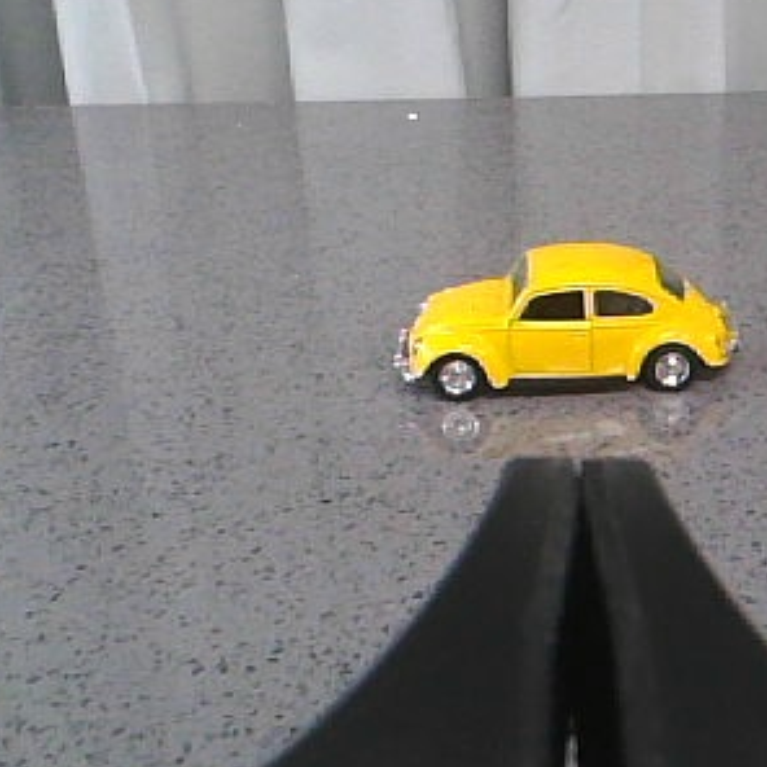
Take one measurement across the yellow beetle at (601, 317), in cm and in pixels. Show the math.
Real span ≈ 10.4 cm
Endpoints: (414, 326), (727, 312)
Span in pixels = sqrt((727 - 414)^2 + (326 - 312)^2) = 313 px
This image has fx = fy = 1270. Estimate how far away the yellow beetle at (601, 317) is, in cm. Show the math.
Distance = focal length * real span / span in pixels = 1270 * 10.4 / 313 = 42.2 cm
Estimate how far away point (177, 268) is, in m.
0.519
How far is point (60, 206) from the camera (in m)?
0.587
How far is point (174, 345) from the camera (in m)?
0.454
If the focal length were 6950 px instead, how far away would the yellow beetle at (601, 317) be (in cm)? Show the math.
Distance = focal length * real span / span in pixels = 6950 * 10.4 / 313 = 230.9 cm
